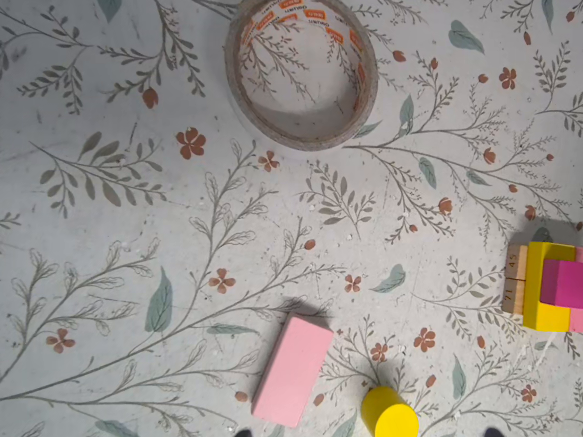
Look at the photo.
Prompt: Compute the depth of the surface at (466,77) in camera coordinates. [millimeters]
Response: I'd say 256 mm.

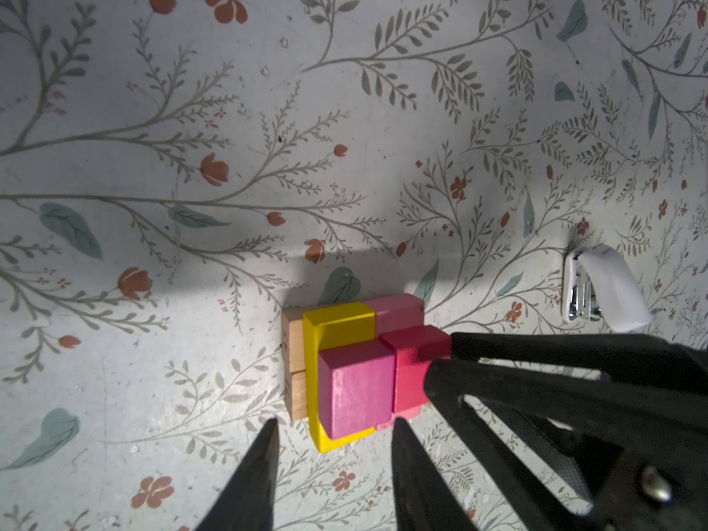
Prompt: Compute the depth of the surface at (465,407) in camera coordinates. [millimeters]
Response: I'd say 117 mm.

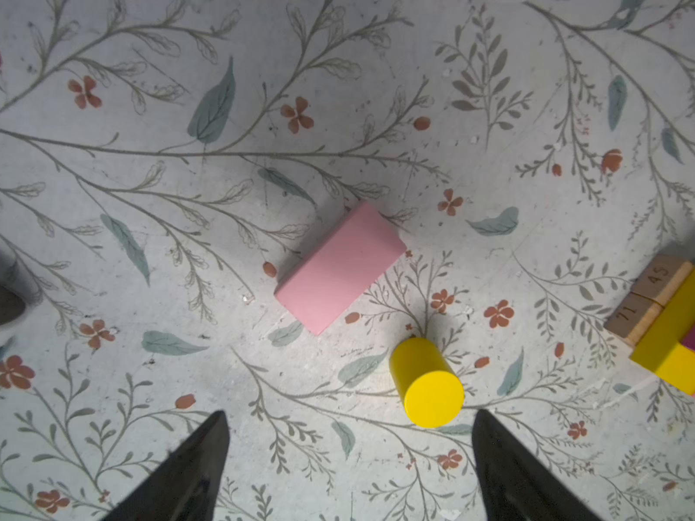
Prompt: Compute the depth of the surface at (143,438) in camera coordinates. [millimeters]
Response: I'd say 164 mm.

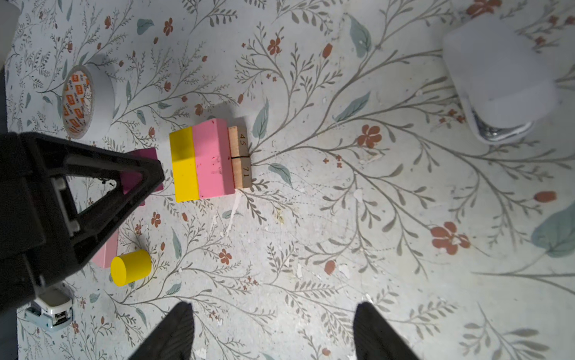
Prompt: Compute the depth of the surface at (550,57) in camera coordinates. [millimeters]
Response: I'd say 140 mm.

